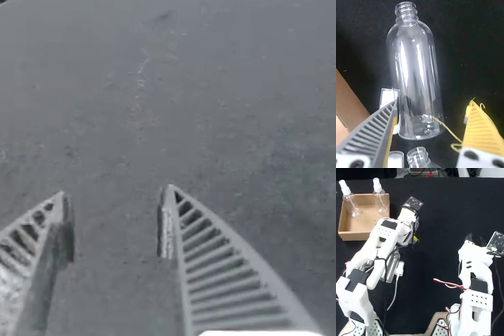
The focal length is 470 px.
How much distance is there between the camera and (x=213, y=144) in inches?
10.54

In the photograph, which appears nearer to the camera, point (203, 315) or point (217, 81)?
point (203, 315)

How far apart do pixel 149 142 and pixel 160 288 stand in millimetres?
86

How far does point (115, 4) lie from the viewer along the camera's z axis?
13.94 inches

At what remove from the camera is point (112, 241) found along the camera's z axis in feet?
0.799

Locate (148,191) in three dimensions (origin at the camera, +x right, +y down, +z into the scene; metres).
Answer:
(-0.011, 0.012, 0.257)

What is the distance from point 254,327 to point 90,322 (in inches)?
5.57

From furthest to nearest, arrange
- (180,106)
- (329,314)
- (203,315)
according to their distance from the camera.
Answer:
(180,106), (329,314), (203,315)

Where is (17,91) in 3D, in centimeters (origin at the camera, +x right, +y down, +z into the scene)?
(-10.4, -5.3, 31.7)

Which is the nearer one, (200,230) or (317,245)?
(200,230)

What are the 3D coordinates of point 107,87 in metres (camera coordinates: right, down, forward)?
(-0.039, -0.053, 0.306)

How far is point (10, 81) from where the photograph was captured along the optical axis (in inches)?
12.77

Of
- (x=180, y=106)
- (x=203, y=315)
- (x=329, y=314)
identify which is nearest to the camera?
(x=203, y=315)

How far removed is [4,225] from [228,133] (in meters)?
0.135

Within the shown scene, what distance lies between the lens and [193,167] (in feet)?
0.859

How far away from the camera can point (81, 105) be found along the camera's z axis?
30.0 cm

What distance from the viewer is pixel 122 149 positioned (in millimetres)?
276

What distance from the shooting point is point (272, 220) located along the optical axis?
9.38 inches

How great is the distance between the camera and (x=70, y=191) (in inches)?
10.40

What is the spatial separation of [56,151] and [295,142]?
0.446 feet

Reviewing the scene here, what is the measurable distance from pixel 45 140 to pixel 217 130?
10.4 cm

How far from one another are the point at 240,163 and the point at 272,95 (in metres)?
0.050

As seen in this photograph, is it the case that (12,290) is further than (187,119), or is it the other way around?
(187,119)
